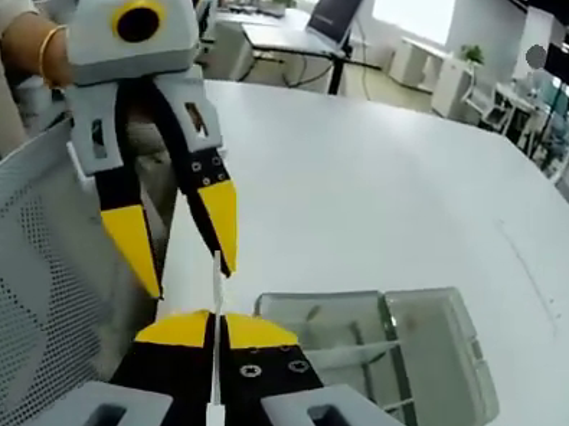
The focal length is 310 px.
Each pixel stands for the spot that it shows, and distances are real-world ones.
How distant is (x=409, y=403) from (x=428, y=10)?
557.9 cm

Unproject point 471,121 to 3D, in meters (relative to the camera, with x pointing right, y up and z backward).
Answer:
(2.384, 1.001, -3.138)

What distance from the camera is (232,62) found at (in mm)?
2275

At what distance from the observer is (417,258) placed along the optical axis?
37.5cm

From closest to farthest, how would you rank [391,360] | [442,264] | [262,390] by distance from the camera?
[262,390], [391,360], [442,264]

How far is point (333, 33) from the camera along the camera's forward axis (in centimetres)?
77.8

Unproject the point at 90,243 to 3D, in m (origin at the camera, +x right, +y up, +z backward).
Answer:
(-0.160, -0.030, -0.217)

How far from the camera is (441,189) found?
1.729 feet

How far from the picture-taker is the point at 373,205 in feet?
1.448

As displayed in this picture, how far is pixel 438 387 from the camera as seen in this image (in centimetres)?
21.7

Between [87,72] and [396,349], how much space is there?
11.76 inches

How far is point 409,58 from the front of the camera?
3.836 meters

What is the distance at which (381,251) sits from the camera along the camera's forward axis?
373 mm

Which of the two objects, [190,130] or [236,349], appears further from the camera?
[190,130]

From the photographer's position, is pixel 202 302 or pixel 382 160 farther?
pixel 382 160

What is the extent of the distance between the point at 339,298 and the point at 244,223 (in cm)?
15.4

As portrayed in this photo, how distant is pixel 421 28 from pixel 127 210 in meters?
5.521

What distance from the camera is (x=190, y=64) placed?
0.166 metres

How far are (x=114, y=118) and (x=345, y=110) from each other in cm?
65.6

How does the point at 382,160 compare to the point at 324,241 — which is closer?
the point at 324,241

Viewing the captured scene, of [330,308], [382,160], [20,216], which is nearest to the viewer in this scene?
[20,216]

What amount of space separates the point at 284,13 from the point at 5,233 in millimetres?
3263

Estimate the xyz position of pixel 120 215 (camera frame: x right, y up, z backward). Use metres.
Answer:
(-0.077, -0.002, -0.128)
